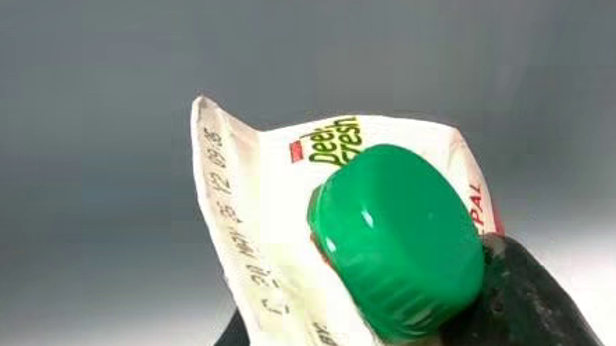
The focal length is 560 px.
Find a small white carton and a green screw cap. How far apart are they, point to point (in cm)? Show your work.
Small white carton: at (320, 289), depth ≈ 7.7 cm
Green screw cap: at (396, 242), depth ≈ 7.7 cm
Difference across the image ≈ 1.2 cm
Depth difference = 7.7 - 7.7 = 0.0 cm
Distance = √(difference across the image² + depth difference²) = √(1.2² + 0.0²) = 1.2 cm
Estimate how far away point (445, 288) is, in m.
0.078
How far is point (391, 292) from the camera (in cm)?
7.7
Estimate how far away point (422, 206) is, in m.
0.084
